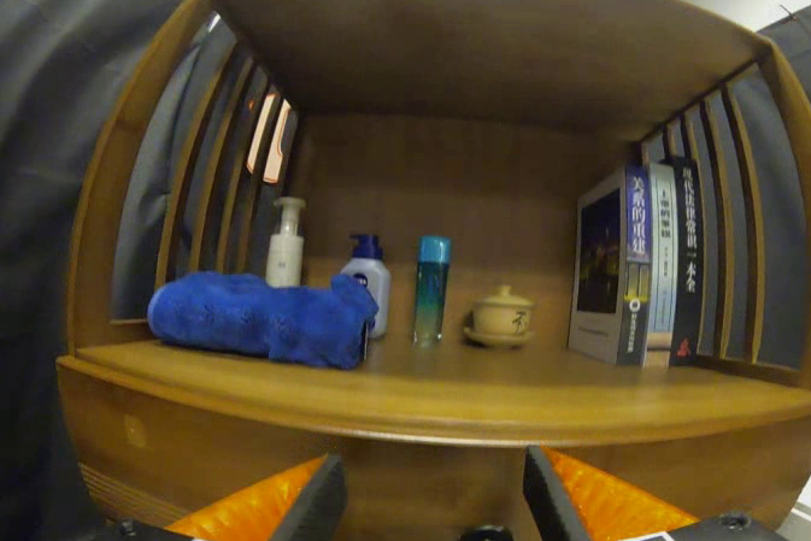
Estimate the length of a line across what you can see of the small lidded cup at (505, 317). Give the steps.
Physical span: about 7.4 cm
Edges: (469, 314), (530, 319)
Apparent span = sqrt((530 - 469)^2 + (319 - 314)^2) = 61 px
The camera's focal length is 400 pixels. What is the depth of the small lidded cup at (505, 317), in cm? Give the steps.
Distance from the camera = focal length * physical span / apparent span = 400 * 7.4 / 61 = 48.5 cm
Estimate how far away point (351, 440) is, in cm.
16.7
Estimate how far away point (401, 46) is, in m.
0.352
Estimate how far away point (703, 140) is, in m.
0.368
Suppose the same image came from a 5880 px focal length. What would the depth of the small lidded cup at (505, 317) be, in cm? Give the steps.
Distance from the camera = focal length * physical span / apparent span = 5880 * 7.4 / 61 = 713.3 cm
